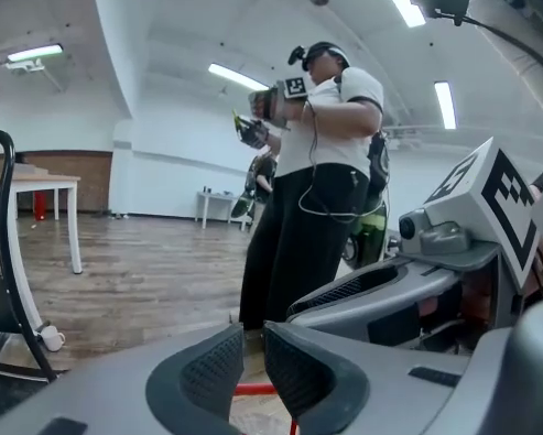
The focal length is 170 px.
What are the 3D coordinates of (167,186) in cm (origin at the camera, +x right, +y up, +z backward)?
(-235.9, 77.0, -343.2)

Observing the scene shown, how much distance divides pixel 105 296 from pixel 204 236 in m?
1.975

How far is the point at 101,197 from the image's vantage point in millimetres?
2612

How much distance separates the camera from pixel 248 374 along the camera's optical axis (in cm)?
52.7

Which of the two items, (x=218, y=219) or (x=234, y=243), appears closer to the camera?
(x=234, y=243)

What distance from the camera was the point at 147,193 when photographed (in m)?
3.189

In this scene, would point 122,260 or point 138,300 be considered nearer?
point 138,300

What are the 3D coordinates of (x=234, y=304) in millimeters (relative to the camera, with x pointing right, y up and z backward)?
(-253, -601, -1035)

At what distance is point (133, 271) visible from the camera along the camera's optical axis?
1078 mm

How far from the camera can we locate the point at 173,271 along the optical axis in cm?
127.4

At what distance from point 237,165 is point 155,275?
361.0cm

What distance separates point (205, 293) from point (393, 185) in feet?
15.904

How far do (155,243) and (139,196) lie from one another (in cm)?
213.3

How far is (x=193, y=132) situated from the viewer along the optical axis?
3467 millimetres

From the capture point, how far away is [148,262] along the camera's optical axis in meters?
1.299

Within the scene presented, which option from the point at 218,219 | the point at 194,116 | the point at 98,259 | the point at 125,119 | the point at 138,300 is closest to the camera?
the point at 138,300

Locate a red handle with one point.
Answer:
(256, 391)

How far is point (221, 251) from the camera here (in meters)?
2.085
